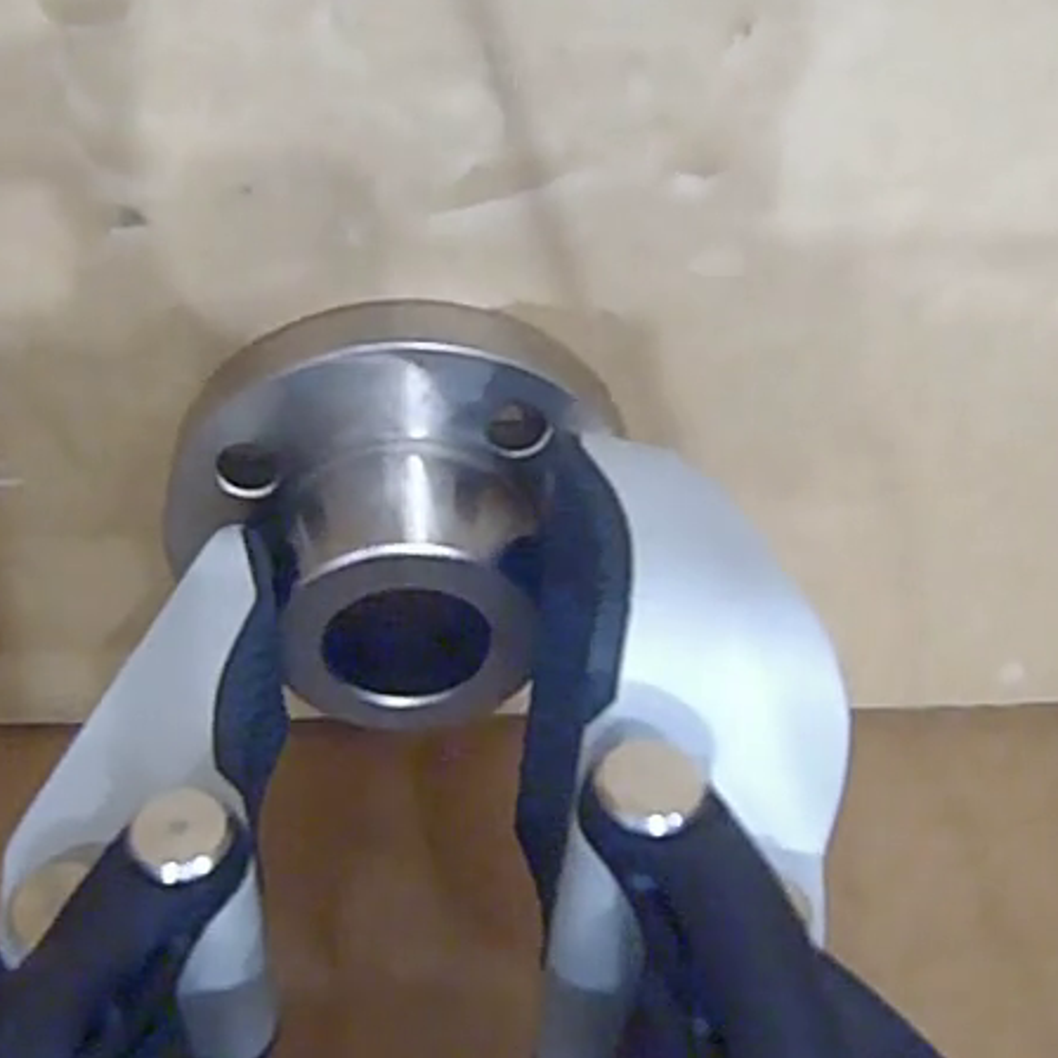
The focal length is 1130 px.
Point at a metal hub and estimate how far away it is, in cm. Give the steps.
Position in the image: (390, 438)
Edge pixels: (302, 698), (442, 306)
Size in pixels = sqrt((442 - 302)^2 + (698 - 306)^2) = 416 px
Physical size ≈ 4.6 cm
Depth = focal length * physical size / size in pixels = 1130 * 4.6 / 416 = 12.5 cm
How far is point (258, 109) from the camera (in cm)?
10.7
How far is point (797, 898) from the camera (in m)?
0.088
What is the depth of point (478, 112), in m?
0.107
